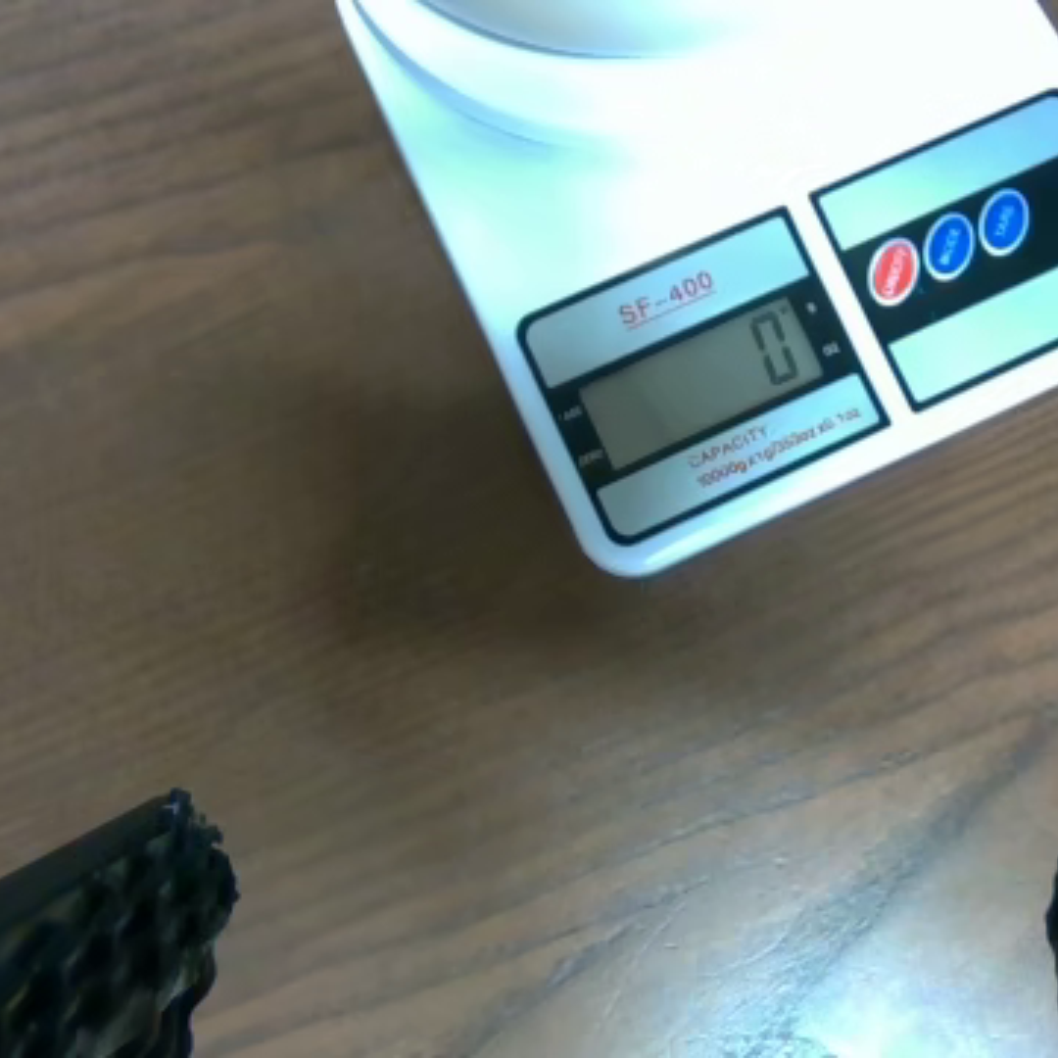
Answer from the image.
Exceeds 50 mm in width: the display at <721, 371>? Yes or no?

no

